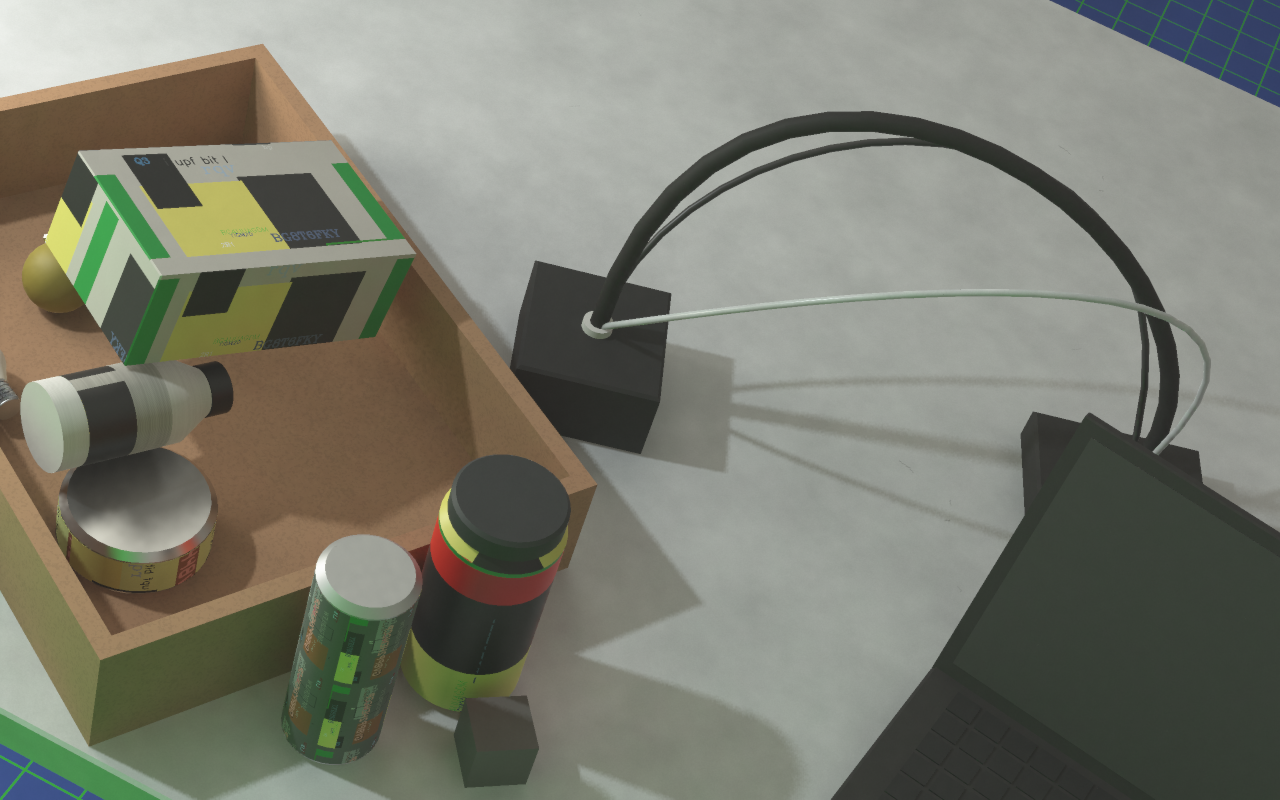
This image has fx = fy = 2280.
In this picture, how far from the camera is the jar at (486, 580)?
1.16m

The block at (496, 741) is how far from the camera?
1.19m

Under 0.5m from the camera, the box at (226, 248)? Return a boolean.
False

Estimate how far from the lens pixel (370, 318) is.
1.33m

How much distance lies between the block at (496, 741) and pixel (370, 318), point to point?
0.28m

